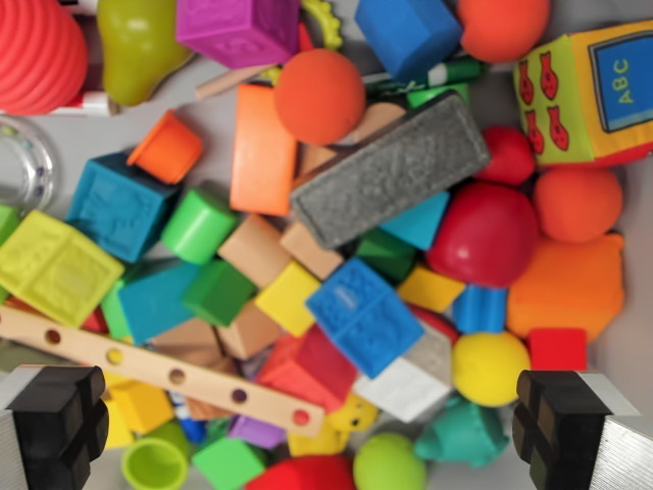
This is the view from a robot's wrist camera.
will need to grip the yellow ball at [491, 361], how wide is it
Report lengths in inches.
2.2
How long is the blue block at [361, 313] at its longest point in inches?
2.9
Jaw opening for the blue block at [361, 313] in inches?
2.0
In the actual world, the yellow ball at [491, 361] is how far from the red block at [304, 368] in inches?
5.5
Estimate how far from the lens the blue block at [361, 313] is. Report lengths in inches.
13.5
